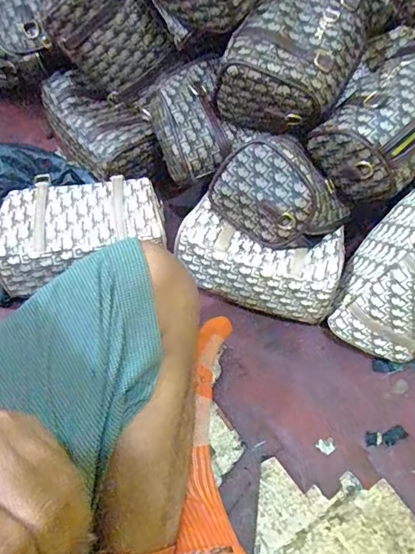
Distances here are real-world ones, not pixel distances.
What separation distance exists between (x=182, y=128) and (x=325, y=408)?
427 mm

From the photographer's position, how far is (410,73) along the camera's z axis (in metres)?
0.557

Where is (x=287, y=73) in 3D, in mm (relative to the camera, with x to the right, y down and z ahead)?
(94, -240, 546)

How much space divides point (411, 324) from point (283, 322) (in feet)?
0.576

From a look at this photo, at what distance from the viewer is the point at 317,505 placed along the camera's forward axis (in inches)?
23.08

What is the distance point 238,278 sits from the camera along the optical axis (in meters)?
0.635

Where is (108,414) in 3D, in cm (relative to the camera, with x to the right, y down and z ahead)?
(-9.4, 13.1, 44.3)

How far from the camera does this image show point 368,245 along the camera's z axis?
2.028 feet

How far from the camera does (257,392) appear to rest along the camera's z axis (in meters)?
0.643

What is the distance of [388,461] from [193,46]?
24.50 inches

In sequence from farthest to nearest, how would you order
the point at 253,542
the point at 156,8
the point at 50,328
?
the point at 156,8 > the point at 253,542 > the point at 50,328

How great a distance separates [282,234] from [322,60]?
217 mm

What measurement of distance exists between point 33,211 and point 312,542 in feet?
1.829

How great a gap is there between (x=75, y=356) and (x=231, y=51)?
1.307 ft

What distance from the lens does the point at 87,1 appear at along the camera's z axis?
643 millimetres

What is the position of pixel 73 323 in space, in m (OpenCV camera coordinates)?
(-0.130, 0.045, 0.449)

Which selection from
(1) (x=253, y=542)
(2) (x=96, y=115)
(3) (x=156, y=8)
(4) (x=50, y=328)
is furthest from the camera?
(2) (x=96, y=115)

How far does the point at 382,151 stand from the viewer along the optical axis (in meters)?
0.536

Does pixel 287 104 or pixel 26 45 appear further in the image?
pixel 26 45

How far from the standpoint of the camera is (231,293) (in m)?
0.667

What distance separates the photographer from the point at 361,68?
651 millimetres

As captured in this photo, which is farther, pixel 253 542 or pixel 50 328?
pixel 253 542

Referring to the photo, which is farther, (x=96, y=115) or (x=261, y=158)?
(x=96, y=115)
